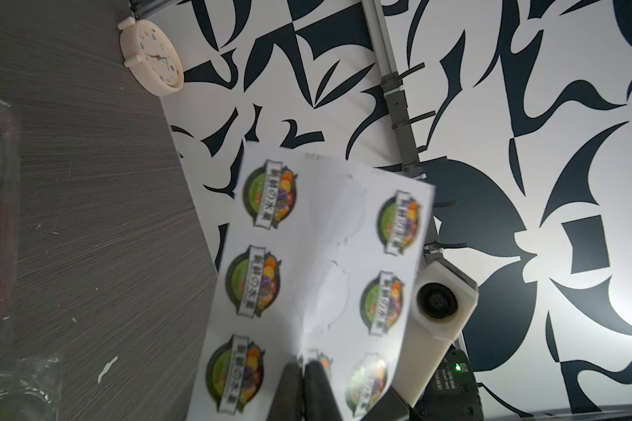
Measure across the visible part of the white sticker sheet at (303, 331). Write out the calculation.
Physical size ~ 6.9 cm
Edge pixels: (210, 311), (399, 352)
Size in pixels = sqrt((399 - 210)**2 + (352 - 311)**2) = 193 px
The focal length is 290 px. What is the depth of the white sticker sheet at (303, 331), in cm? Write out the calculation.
Depth = focal length * physical size / size in pixels = 290 * 6.9 / 193 = 10.4 cm
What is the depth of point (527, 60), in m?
0.51
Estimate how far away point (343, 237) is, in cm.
10.0
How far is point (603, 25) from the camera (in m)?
0.47
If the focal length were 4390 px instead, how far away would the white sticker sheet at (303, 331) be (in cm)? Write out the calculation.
Depth = focal length * physical size / size in pixels = 4390 * 6.9 / 193 = 156.9 cm
